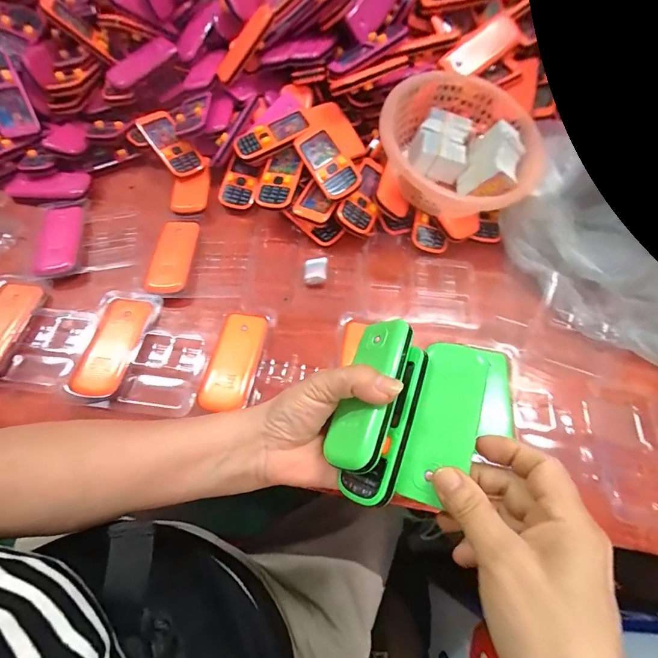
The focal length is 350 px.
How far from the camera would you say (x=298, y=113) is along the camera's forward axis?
43.2 cm

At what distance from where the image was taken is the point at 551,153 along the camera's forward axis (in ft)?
1.161

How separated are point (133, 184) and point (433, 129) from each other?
0.391 meters

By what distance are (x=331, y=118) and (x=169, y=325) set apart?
31.6 centimetres

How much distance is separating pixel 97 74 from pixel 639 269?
69.2cm

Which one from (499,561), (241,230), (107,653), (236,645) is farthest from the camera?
(241,230)

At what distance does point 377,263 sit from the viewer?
1.350 ft

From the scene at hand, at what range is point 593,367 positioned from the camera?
352 mm

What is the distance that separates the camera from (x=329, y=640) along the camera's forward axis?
0.354 metres

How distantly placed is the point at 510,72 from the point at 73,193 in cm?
54.7

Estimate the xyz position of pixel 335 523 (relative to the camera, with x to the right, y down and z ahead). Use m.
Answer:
(0.008, 0.237, 0.425)

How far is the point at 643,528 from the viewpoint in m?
0.298

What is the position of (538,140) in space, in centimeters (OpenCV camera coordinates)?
(22.3, -20.1, 37.3)

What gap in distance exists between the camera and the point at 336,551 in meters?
0.405

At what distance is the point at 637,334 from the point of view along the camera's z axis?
1.154 ft

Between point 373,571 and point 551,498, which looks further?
point 373,571

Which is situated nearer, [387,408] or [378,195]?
[387,408]

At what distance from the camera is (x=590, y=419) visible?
1.110 ft

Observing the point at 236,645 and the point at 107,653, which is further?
the point at 236,645

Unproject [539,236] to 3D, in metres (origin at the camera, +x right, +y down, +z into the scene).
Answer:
(0.237, -0.105, 0.394)

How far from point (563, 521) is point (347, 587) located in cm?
29.6

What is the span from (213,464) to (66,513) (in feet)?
0.312

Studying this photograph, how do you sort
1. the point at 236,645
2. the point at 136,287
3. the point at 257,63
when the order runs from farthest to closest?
the point at 257,63 > the point at 136,287 > the point at 236,645
